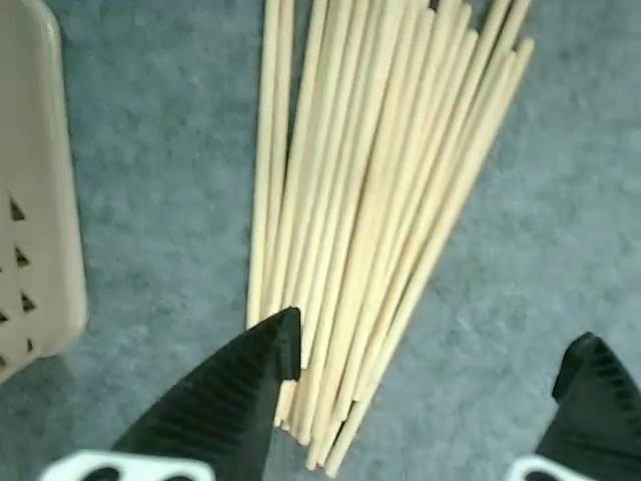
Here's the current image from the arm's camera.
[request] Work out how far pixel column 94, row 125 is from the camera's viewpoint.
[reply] Approx. 18.6 centimeters
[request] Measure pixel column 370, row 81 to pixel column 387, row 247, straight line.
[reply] Approx. 6.7 centimeters
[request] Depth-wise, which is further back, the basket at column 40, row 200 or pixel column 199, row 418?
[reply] The basket at column 40, row 200
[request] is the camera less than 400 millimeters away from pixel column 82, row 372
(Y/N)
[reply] Y
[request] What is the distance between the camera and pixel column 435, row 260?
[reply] Approx. 19.1 centimeters
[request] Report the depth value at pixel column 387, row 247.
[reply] Approx. 18.6 centimeters
